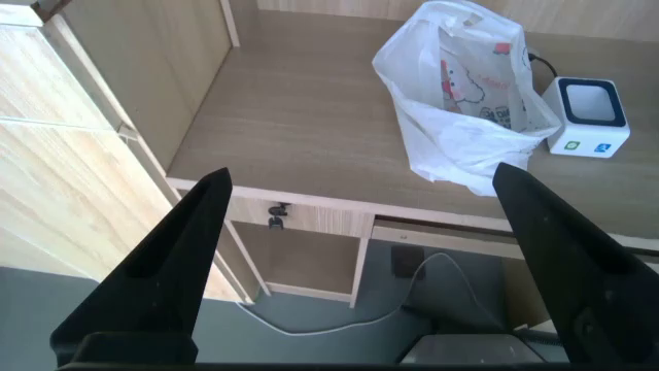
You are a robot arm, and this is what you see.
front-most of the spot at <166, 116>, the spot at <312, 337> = the spot at <166, 116>
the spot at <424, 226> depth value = 56.3 centimeters
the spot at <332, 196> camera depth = 48.1 centimeters
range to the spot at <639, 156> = 53.3 centimeters
